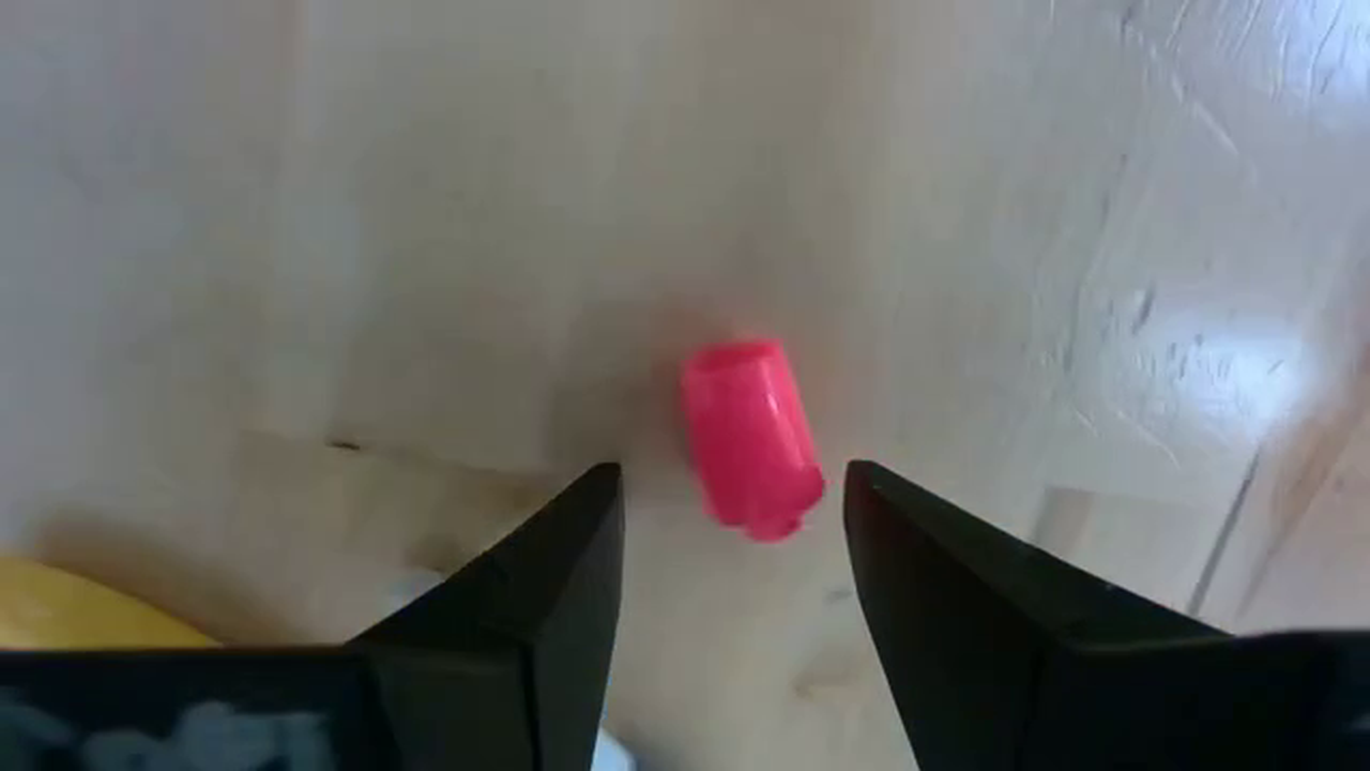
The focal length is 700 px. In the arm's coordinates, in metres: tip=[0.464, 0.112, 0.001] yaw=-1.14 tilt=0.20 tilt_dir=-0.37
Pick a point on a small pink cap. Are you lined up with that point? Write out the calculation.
Small pink cap: pixel (752, 437)
Going straight down, the gripper lands at: (750, 501)
Gap right in the picture ≈ -0.001 m
Gap up in the picture ≈ 0.012 m
Picture right, in the arm's axes = (cos(yaw), sin(yaw)) = (cos(-1.14), sin(-1.14)) = (0.418, -0.909)
Picture up, in the arm's axes = (-sin(yaw), cos(yaw)) = (0.909, 0.418)
Move = gap right × picture right + gap up × picture up = -0.001 × (0.418, -0.909) + 0.012 × (0.909, 0.418) = (0.010, 0.006) m
Target = tip + move = (0.464, 0.112) + (0.010, 0.006) = (0.474, 0.118) m
Length of the move = √(0.010² + 0.006²) = 0.012 m
Lined up (within 0.02 m)? 0.012 < 0.02, so yes
